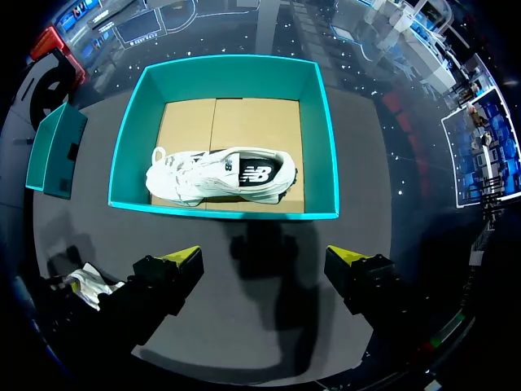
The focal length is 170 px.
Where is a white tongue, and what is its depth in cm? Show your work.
Position in the image: (229, 174)
Edges: (229, 155), (229, 185)
Apparent size = 185 - 155 = 30 px
Actual size ≈ 4.6 cm
Distance = focal length × actual size / apparent size = 170 × 4.6 / 30 = 26.1 cm
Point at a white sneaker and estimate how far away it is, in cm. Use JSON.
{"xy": [257, 174], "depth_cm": 31.4}
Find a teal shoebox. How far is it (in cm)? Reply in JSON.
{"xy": [232, 76], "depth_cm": 31.6}
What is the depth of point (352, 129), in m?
0.42
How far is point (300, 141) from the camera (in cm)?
38.6
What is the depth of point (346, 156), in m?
0.40
